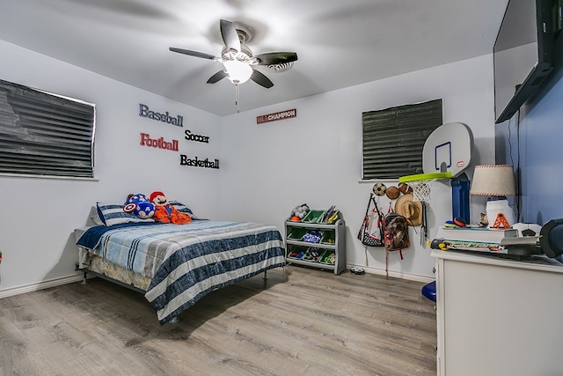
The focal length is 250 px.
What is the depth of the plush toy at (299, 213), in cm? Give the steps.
Edge pixels: (290, 220), (306, 204)
Real size ≈ 35.6 cm
Apparent size = √((306 - 290)² + (220 - 204)²) = 23 px
Depth = focal length × real size / apparent size = 250 × 35.6 / 23 = 387.0 cm
